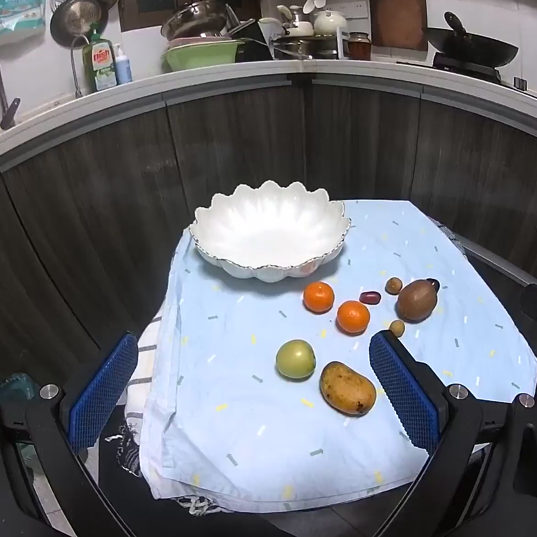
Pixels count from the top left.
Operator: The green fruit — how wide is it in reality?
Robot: About 4.6 centimeters across.
